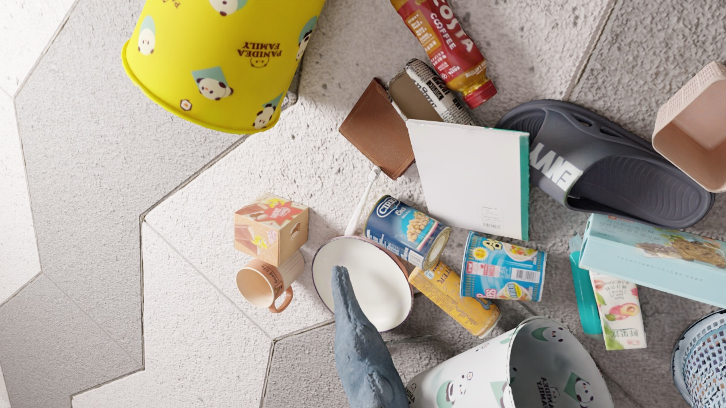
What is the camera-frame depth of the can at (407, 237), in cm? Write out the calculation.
Edges: (370, 212), (442, 252)
Real size across the line of sight ≈ 12.4 cm
Apparent size = √((442 - 370)² + (252 - 212)²) = 82 px
Focal length ≈ 520 px
Depth = focal length × real size / apparent size = 520 × 12.4 / 82 = 78.6 cm
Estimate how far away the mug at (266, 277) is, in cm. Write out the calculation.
Edges: (237, 272), (302, 272)
Real size across the line of sight ≈ 11.9 cm
Apparent size = 302 - 237 = 65 px
Depth = focal length × real size / apparent size = 520 × 11.9 / 65 = 95.2 cm
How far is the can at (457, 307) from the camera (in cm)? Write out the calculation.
Edges: (414, 268), (492, 330)
Real size across the line of sight ≈ 15.6 cm
Apparent size = √((492 - 414)² + (330 - 268)²) = 100 px
Depth = focal length × real size / apparent size = 520 × 15.6 / 100 = 81.1 cm
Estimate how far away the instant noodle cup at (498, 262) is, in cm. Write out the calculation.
Edges: (462, 263), (545, 273)
Real size across the line of sight ≈ 11.8 cm
Apparent size = √((545 - 462)² + (273 - 263)²) = 84 px
Depth = focal length × real size / apparent size = 520 × 11.8 / 84 = 73.0 cm
